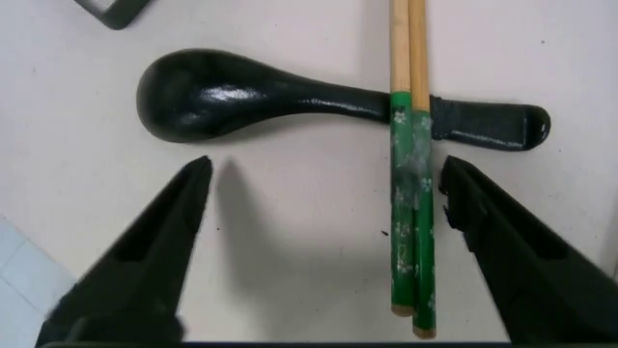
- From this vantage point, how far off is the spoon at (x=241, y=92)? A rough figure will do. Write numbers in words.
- eleven centimetres
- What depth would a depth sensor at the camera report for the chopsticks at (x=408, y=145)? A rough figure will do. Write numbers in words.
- ten centimetres
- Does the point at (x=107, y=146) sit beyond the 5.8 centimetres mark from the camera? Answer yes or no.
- yes
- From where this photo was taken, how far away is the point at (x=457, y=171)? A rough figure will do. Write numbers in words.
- ten centimetres
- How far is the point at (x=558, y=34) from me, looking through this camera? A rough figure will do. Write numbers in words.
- twelve centimetres
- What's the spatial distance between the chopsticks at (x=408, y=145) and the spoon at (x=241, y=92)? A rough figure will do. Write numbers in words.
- six centimetres
